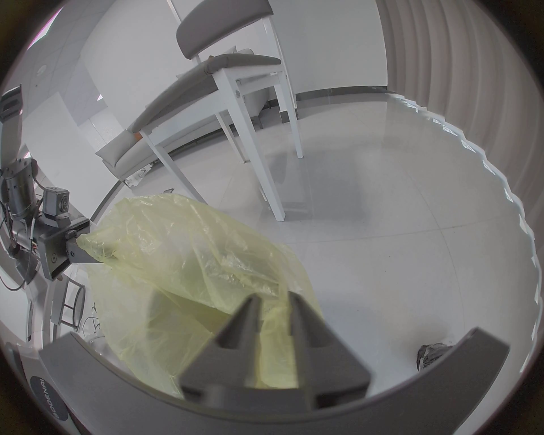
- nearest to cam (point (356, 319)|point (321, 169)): Point (356, 319)
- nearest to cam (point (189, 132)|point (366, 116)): Point (366, 116)
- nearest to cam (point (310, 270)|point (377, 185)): Point (310, 270)
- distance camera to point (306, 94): 1381 millimetres
